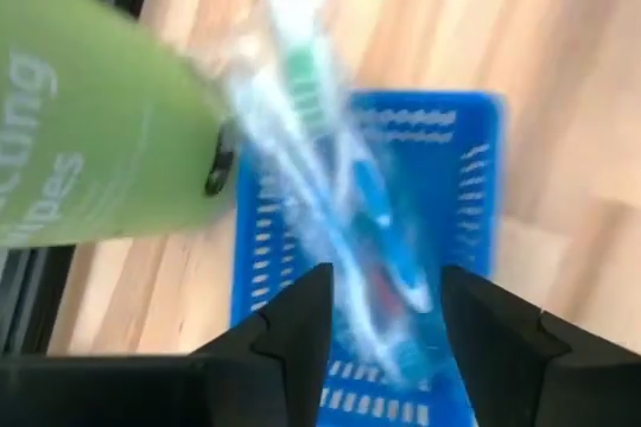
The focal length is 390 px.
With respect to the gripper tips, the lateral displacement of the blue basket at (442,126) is three centimetres to the right.
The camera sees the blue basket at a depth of eighteen centimetres.
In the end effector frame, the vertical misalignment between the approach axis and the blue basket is three centimetres up.
